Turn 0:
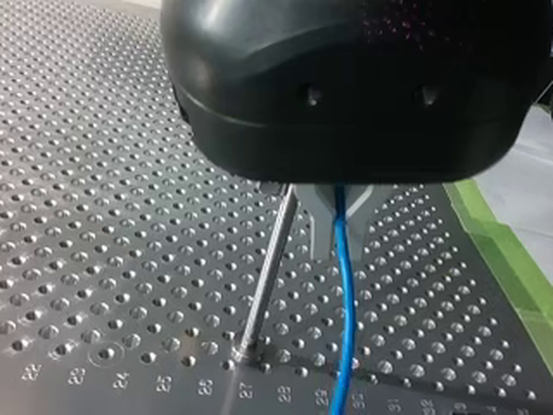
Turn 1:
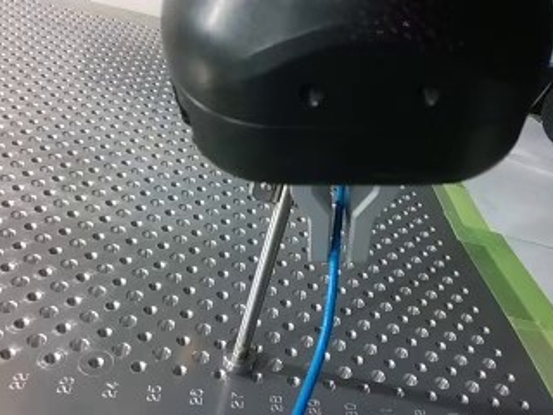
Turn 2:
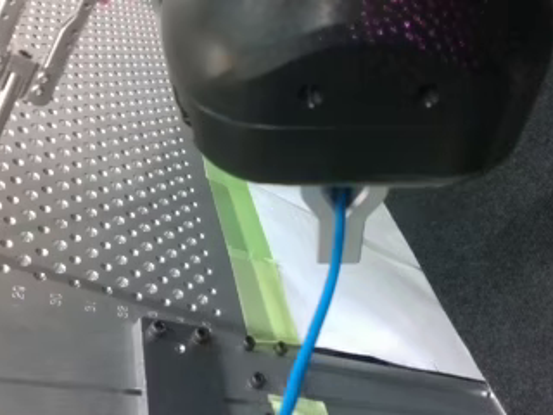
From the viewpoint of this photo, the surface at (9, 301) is 0.29 m away.
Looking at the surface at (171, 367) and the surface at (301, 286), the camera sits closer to the surface at (171, 367).
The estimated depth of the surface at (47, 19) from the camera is 0.56 m.
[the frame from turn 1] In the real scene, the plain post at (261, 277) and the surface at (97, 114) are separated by 0.31 m, point to point.
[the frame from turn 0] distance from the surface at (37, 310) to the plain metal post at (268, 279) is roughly 0.12 m
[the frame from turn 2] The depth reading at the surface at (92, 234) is 0.36 m.
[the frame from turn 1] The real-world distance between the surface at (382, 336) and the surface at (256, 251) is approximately 0.10 m.
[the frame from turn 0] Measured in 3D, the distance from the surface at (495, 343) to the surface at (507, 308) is 0.04 m.
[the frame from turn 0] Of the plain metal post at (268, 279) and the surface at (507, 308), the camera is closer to the plain metal post at (268, 279).
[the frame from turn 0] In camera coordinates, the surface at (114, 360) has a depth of 0.26 m.
